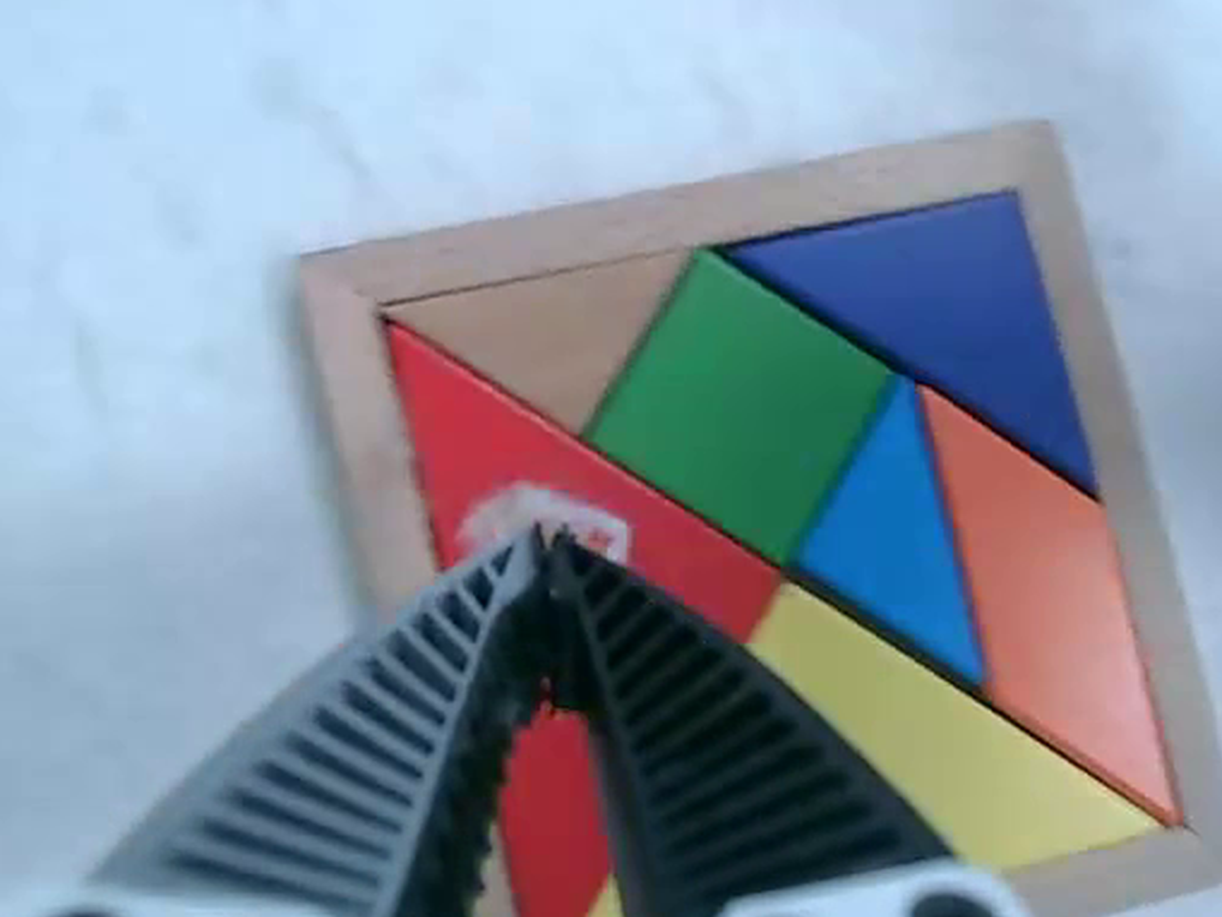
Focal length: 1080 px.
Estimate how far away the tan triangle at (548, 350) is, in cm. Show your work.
True span: about 2.2 cm
Opposite edges: (534, 279), (563, 425)
Apparent span = sqrt((563 - 534)^2 + (425 - 279)^2) = 149 px
Distance = focal length * true span / apparent span = 1080 * 2.2 / 149 = 15.9 cm
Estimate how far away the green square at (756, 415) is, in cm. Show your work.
True span: about 3.5 cm
Opposite edges: (642, 343), (840, 469)
Apparent span = sqrt((840 - 642)^2 + (469 - 343)^2) = 235 px
Distance = focal length * true span / apparent span = 1080 * 3.5 / 235 = 16.1 cm
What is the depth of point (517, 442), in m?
0.158
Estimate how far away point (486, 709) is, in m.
0.103
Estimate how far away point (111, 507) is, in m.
0.160
